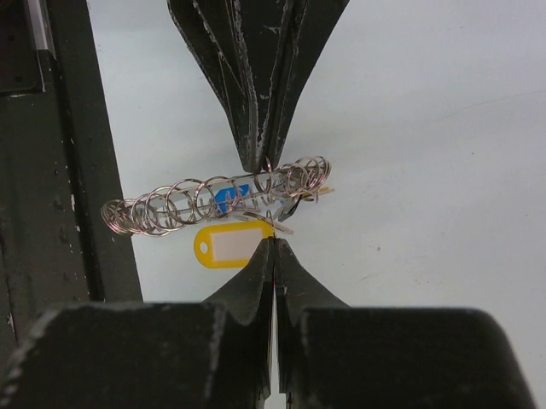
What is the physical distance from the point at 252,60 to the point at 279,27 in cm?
1.3

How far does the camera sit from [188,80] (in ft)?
1.127

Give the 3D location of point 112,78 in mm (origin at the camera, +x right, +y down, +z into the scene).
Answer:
(-163, -127, 326)

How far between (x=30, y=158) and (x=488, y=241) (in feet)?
1.645

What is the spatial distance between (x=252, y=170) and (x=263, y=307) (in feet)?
0.273

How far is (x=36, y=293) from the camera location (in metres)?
0.283

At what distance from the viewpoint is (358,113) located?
0.386 meters

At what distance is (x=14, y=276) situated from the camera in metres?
0.281

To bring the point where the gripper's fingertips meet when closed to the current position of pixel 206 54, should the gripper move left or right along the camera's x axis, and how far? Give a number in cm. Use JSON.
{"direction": "left", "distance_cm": 2.7}

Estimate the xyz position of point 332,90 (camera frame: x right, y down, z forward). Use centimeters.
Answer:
(6.4, -13.3, 38.2)

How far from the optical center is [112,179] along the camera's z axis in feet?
1.043

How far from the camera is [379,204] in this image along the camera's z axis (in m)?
0.376

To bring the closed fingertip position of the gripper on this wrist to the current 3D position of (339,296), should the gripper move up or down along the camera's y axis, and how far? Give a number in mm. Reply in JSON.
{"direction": "down", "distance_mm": 78}

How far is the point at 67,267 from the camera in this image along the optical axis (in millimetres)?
292

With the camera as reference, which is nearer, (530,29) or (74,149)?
(74,149)

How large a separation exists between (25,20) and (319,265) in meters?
0.368

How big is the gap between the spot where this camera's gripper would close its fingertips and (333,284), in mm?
219

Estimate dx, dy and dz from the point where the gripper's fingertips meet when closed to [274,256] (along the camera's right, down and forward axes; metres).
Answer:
(0.000, 0.001, -0.032)

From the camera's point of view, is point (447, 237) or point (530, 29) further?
point (530, 29)

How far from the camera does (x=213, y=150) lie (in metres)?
0.339

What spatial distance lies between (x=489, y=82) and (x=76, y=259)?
20.93 inches

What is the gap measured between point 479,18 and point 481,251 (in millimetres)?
321

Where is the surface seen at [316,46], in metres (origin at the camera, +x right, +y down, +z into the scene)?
(0.013, -0.054, 0.112)

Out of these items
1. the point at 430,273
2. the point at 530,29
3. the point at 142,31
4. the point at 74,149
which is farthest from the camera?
the point at 530,29

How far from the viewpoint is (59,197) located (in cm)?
29.8

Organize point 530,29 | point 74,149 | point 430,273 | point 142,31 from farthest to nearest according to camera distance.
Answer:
point 530,29, point 430,273, point 142,31, point 74,149
